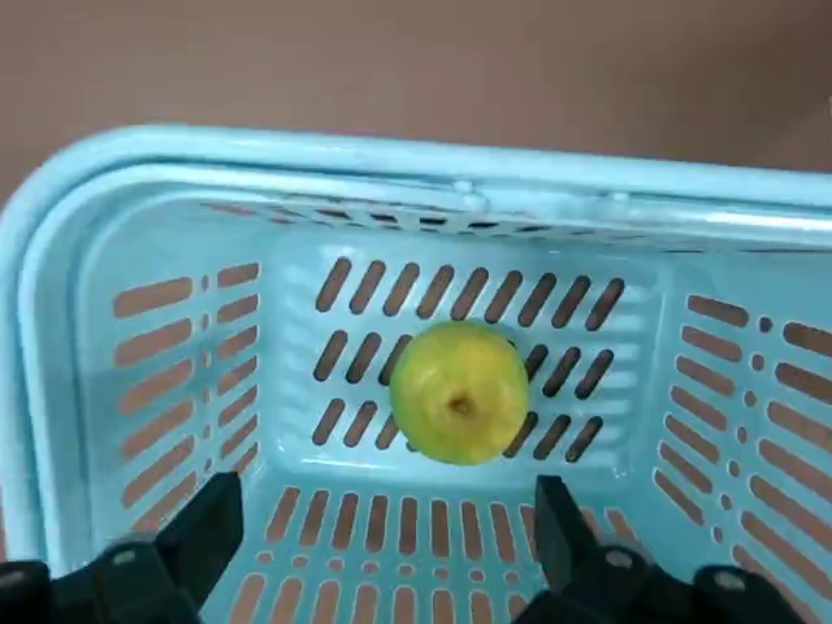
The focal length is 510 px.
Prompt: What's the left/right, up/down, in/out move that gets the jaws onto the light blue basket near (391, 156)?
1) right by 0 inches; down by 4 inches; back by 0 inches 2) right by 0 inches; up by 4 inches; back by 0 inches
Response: 2

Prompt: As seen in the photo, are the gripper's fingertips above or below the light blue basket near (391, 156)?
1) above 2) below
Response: 2

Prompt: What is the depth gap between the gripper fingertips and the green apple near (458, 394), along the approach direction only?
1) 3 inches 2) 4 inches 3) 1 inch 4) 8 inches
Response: 2

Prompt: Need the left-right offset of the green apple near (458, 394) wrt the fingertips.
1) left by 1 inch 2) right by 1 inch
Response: 2

